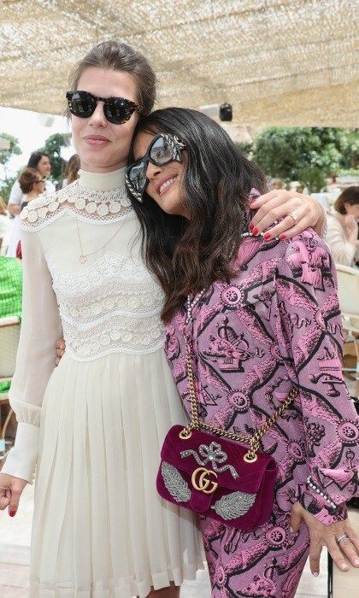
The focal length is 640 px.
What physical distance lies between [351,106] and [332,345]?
968 centimetres

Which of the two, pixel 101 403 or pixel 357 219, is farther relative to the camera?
pixel 357 219

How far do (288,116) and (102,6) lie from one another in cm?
707

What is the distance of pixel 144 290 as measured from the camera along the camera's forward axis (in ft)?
4.93

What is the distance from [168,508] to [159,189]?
0.77m

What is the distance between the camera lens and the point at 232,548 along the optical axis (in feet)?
4.48

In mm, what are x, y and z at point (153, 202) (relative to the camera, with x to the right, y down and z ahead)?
(-64, -236, 1569)

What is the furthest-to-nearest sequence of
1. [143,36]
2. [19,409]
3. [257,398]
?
1. [143,36]
2. [19,409]
3. [257,398]

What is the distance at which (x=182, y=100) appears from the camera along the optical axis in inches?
327

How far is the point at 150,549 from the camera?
154 centimetres

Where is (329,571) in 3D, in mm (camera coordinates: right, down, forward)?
(289, 527, 1231)

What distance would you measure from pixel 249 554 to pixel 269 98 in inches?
339

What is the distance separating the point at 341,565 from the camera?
1.19m

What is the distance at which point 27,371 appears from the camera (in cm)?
163

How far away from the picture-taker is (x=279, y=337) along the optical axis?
4.16 feet

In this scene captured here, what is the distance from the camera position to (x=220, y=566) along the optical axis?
1378 mm

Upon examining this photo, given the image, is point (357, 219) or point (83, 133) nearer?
point (83, 133)

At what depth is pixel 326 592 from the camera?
2.54 meters

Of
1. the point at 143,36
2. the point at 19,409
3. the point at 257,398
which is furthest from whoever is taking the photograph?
the point at 143,36

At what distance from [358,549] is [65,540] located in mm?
702

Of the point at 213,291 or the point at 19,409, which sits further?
the point at 19,409

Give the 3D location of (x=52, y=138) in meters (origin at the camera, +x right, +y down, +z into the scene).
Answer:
(-1.47, -1.85, 7.39)

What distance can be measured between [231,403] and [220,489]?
192 mm
